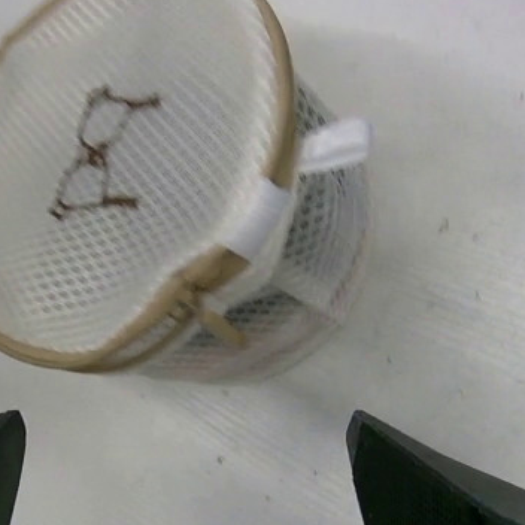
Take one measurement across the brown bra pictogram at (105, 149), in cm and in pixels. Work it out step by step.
Real size ≈ 4.3 cm
Opposite edges: (93, 207), (118, 95)
Size in the image = √((118 - 93)² + (207 - 95)²) = 115 px
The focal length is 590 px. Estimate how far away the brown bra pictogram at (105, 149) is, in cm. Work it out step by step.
Depth = focal length × real size / size in the image = 590 × 4.3 / 115 = 22.1 cm
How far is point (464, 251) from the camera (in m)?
0.27
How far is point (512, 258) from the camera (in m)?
0.26
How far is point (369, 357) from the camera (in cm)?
28.6
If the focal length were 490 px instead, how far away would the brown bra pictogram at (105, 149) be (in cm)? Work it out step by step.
Depth = focal length × real size / size in the image = 490 × 4.3 / 115 = 18.3 cm
